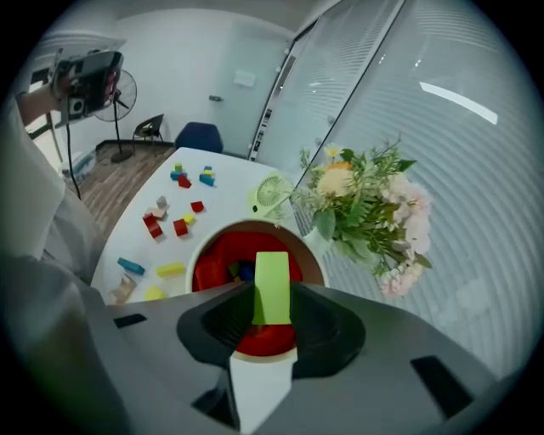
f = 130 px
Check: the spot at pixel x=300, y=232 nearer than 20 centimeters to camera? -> No
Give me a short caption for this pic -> Gripper holding a block over a container
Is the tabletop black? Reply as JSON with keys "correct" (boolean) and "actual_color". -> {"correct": false, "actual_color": "white"}
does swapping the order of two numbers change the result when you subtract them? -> Yes, unless the two numbers are equal, swapping them flips the sign of the result.
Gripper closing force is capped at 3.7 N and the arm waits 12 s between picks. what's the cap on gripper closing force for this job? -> The gripper closing force is capped at 3.7 N.
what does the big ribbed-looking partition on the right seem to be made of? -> Glass
